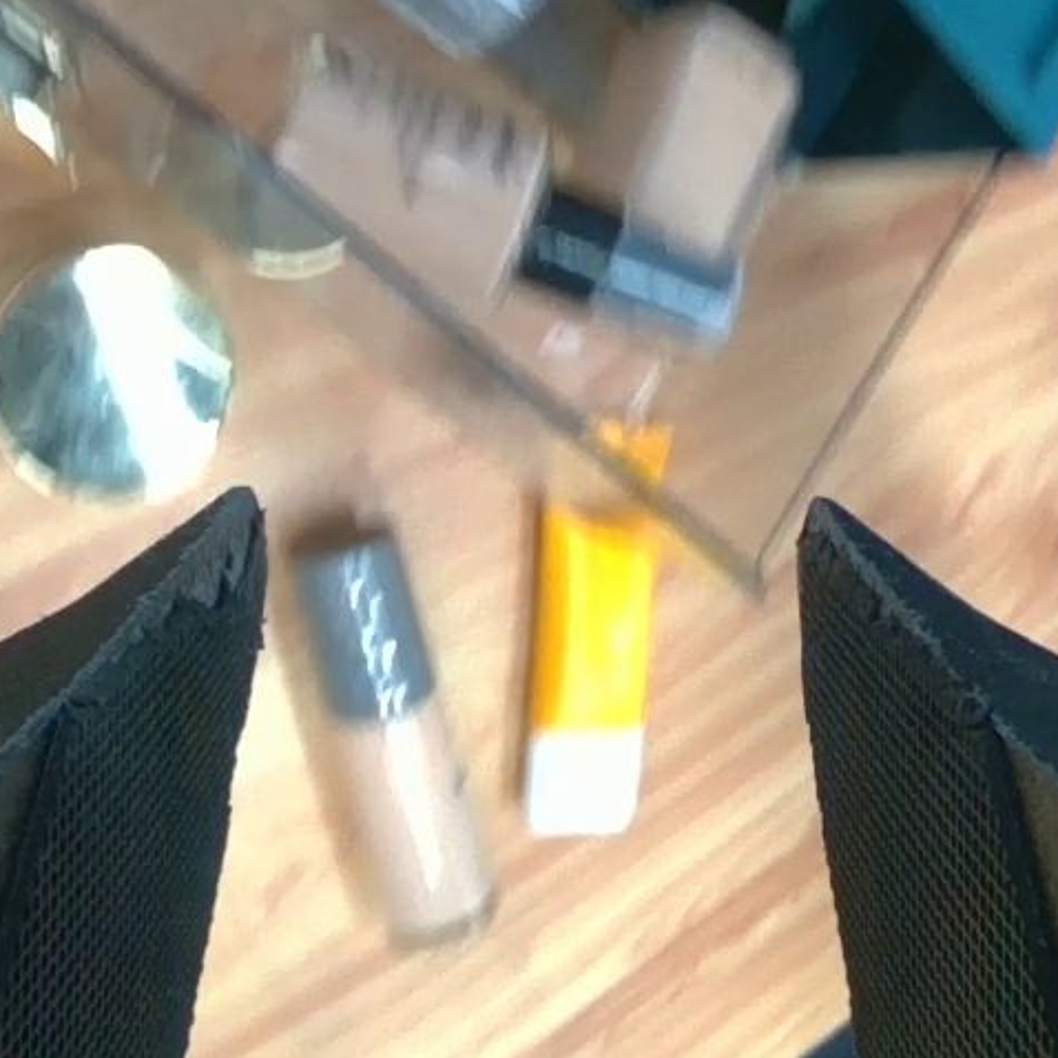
Operator: Tapping the grey lettered cap @ <353, 574> on its right edge sends it which way, toward the centre or away from the centre of the image?
Robot: Away from the centre
Operator: After a quarter turn to the left, which edge would the grey lettered cap @ <353, 574> be closer to, the top or bottom?
Robot: Bottom
